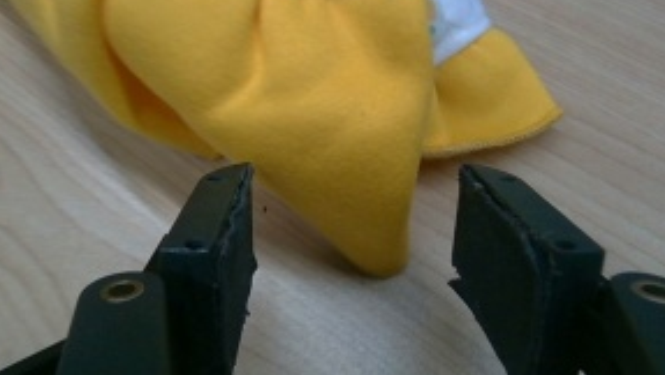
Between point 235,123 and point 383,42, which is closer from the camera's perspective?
point 235,123

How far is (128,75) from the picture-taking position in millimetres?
132

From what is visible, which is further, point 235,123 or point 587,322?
point 235,123

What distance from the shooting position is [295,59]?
11.6cm

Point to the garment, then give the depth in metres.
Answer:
(332,126), 0.093 metres

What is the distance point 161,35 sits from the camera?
11.8 centimetres

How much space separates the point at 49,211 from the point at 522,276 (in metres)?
0.116

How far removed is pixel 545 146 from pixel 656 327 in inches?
3.56

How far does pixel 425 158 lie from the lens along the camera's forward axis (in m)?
0.141

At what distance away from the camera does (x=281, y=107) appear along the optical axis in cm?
9.5

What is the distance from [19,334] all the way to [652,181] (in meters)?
0.164

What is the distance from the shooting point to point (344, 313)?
11.8 cm

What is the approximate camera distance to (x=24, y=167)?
136 mm

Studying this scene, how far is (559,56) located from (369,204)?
10.4 cm

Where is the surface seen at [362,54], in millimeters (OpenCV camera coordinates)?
(7, -32, 119)

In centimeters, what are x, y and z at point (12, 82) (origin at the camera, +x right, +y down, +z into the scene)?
(-10.0, -3.3, 15.2)

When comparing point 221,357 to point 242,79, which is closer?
point 221,357

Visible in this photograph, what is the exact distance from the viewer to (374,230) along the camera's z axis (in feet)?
0.318
